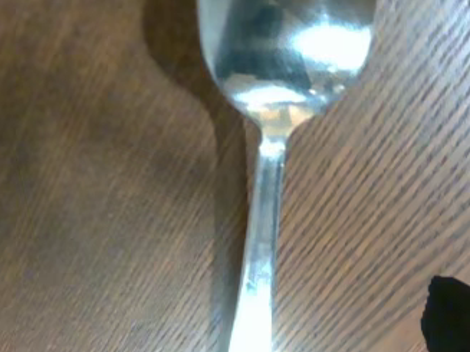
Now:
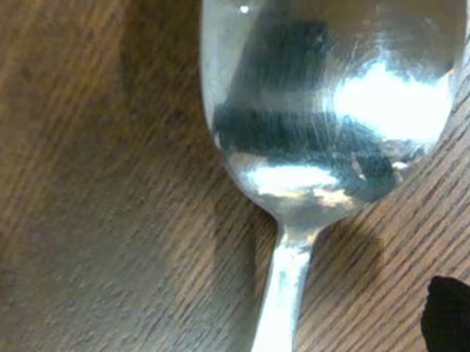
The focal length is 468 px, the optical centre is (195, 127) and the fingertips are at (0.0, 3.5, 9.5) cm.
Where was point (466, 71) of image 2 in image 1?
[392, 19]
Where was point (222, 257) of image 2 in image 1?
[221, 174]
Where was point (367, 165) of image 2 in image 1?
[319, 82]
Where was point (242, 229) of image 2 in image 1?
[236, 147]
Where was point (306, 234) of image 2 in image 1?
[281, 132]
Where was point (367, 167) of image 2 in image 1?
[319, 83]
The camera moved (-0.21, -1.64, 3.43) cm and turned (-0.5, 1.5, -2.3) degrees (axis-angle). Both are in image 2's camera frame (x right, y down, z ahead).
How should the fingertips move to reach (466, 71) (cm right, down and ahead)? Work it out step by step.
In image 1: (392, 19)
Lens distortion: small
Corrected for the turn = (392, 19) rotated by (0.5, -1.5, 2.3) degrees = (382, 24)
Parallax in x = 382 - 466 = -84 px
Pixels from centre = 382 - 195 = 187 px
Depth = (focal length * move right - pixels from centre * move ahead) / parallax = (468 * (-0.21) - 187 * 3.43) / (-84) = (-98.28 - 641.41) / (-84) = -739.69 / (-84) = 8.8 cm
Right of the camera = (x - centre x) * depth / focal length = (466 - 195) * 8.8 / 468 = 5.1 cm
Down from the camera = (y - centre y) * depth / focal length = (71 - 127) * 8.8 / 468 = -1.1 cm
Offset = (right, down, depth) - fingertips = (5.1, -1.1, 8.8) - (0.0, 3.5, 9.5) = (5.1, -4.6, -0.7) cm
Is that point where the fingertips would close? no
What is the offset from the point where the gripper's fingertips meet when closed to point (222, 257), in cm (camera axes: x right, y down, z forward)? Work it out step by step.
In image 1: (221, 174)
Lens distortion: small
Corrected for the turn = (221, 174) rotated by (0.5, -1.5, 2.3) degrees = (207, 171)
Parallax in y = 171 - 257 = -86 px
Pixels from centre = 171 - 127 = 44 px
Depth = (focal length * move down - pixels from centre * move ahead) / parallax = (468 * (-1.64) - 44 * 3.43) / (-86) = (-767.52 - 150.92) / (-86) = -918.44 / (-86) = 10.7 cm
Right of the camera = (x - centre x) * depth / focal length = (222 - 195) * 10.7 / 468 = 0.6 cm
Down from the camera = (y - centre y) * depth / focal length = (257 - 127) * 10.7 / 468 = 3.0 cm
Offset = (right, down, depth) - fingertips = (0.6, 3.0, 10.7) - (0.0, 3.5, 9.5) = (0.6, -0.5, 1.2) cm
Is that point where the fingertips would close? maybe
